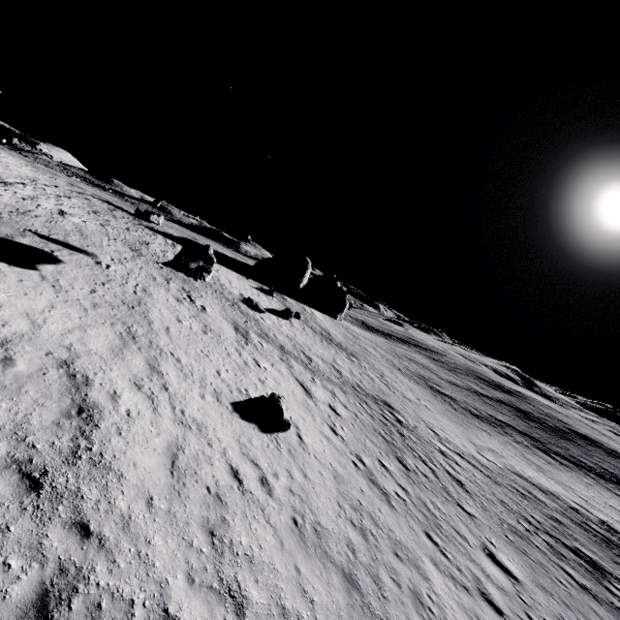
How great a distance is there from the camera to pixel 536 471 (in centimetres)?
2922

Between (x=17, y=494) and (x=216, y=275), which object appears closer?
(x=17, y=494)

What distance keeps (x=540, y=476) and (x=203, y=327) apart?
106ft

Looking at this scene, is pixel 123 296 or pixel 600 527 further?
pixel 600 527

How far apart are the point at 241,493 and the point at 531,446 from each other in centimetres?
4175

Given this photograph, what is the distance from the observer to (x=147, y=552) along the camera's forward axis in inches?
239

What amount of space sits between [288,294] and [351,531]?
4019 cm

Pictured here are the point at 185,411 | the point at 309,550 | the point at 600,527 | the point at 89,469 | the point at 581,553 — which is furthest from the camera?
the point at 600,527

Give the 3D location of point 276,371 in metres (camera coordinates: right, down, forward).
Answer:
(-2.04, 3.75, 18.91)

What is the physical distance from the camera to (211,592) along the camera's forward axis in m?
6.10

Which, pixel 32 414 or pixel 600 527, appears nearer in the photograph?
pixel 32 414

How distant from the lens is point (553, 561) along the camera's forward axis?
611 inches

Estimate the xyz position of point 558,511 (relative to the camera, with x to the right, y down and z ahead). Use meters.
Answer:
(17.95, 14.52, 22.39)

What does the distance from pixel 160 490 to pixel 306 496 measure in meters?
4.88

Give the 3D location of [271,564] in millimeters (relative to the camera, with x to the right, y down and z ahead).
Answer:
(-911, 6056, 7383)

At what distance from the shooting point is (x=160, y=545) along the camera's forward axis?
6.30 meters

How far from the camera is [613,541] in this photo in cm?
2155

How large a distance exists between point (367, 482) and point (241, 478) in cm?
651

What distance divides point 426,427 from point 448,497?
10.7 meters

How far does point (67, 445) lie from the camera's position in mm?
6984

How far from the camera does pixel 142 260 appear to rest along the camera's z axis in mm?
22281

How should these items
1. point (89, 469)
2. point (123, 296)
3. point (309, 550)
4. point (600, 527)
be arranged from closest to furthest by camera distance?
point (89, 469) < point (309, 550) < point (123, 296) < point (600, 527)

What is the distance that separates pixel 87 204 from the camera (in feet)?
87.3
